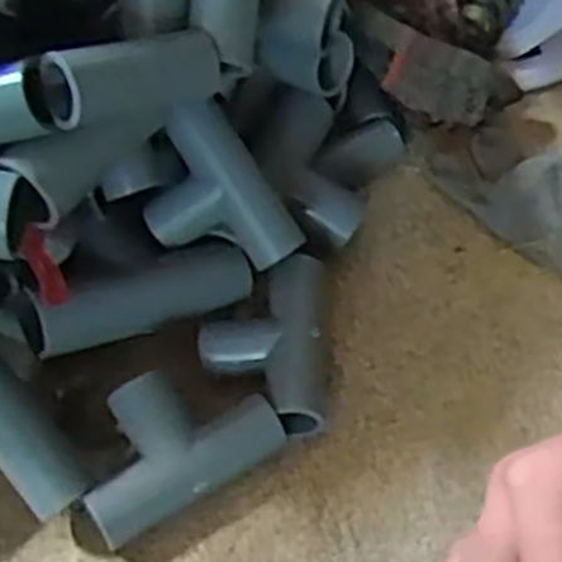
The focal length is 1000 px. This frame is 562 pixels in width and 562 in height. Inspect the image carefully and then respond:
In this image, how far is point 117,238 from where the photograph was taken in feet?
1.568

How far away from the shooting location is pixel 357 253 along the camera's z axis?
0.536 meters

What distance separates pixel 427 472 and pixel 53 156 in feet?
0.687

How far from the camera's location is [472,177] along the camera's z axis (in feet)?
1.884

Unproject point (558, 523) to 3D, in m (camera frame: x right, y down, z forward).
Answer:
(0.076, 0.067, 0.269)

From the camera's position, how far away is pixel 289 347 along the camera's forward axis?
18.02 inches

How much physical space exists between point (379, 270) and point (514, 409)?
0.111 meters

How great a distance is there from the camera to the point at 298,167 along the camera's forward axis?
52.3 centimetres

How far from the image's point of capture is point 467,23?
606 millimetres

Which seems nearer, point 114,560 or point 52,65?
point 52,65

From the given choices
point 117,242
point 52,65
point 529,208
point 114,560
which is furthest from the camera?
point 529,208

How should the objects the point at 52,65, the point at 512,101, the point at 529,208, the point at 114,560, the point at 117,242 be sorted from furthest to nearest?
1. the point at 512,101
2. the point at 529,208
3. the point at 117,242
4. the point at 114,560
5. the point at 52,65

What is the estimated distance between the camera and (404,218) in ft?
1.842

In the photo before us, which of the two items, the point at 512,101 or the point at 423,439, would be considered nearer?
the point at 423,439

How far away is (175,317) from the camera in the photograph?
47.5cm

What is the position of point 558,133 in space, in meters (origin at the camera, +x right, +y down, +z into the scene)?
(0.170, -0.090, 0.603)

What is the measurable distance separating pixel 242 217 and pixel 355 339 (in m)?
0.085

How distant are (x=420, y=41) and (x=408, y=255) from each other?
0.125 meters

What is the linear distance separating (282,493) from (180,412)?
0.194ft

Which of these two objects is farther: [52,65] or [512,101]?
[512,101]

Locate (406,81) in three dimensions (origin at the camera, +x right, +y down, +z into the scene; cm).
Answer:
(7.3, -11.6, 58.2)

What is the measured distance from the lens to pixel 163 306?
0.470m

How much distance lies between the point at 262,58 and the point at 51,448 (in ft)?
0.712
